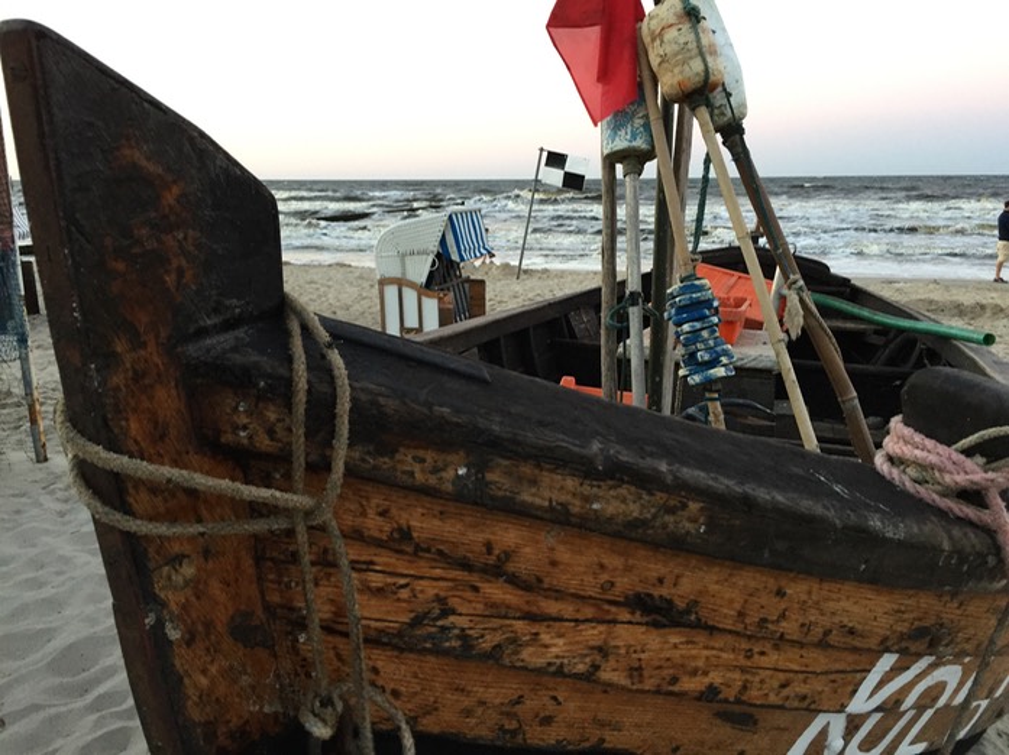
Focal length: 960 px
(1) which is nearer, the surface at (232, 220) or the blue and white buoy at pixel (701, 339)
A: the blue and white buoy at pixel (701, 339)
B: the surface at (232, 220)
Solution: B
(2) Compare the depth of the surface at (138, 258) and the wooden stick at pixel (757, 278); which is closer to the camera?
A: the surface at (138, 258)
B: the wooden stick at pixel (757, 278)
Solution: A
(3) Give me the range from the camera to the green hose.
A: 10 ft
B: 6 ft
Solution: A
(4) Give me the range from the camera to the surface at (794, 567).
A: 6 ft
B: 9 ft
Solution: A
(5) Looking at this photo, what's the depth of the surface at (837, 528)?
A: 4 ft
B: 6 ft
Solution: B
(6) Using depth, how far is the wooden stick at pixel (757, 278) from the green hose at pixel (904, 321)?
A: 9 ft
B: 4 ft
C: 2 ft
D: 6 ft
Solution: C
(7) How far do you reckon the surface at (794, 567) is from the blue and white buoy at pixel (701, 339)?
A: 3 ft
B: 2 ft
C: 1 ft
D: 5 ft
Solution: A
